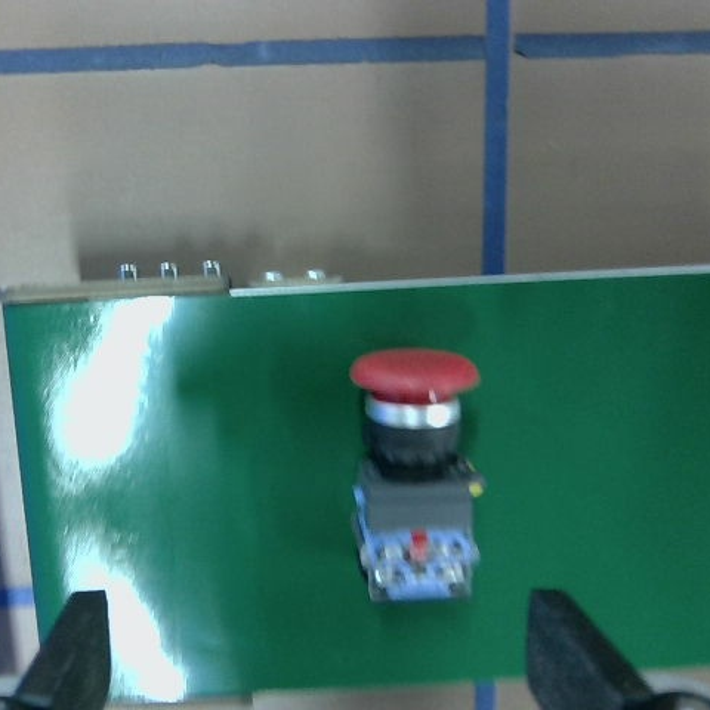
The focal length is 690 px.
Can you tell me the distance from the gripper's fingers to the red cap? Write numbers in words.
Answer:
Eighty-eight millimetres
